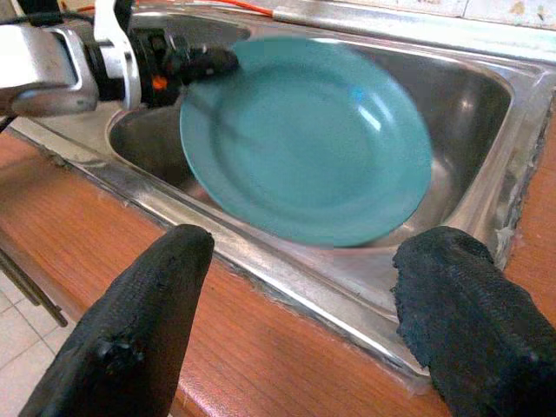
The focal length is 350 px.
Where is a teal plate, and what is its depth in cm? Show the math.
Pixel: (307, 143)
Edge pixels: (191, 85), (424, 194)
Size in pixels = sqrt((424 - 191)^2 + (194 - 85)^2) = 257 px
Real size: about 20.1 cm
Depth = focal length * real size / size in pixels = 350 * 20.1 / 257 = 27.4 cm
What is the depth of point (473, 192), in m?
0.233
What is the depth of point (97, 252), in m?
0.209
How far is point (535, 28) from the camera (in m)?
0.436
